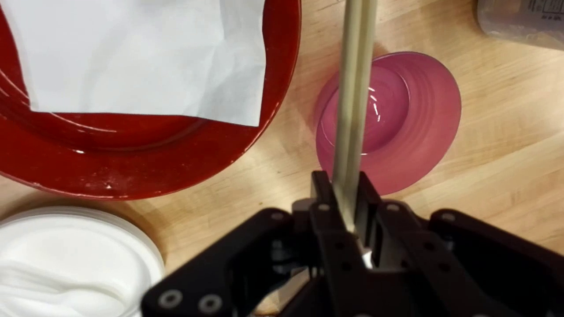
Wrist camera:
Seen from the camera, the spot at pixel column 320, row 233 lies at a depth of 4 inches.
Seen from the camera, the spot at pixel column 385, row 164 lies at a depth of 12 inches.
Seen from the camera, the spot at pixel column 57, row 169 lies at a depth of 9 inches.
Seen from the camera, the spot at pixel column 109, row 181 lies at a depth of 10 inches.
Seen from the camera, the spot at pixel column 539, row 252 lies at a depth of 4 inches.
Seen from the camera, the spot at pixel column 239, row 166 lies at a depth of 11 inches.
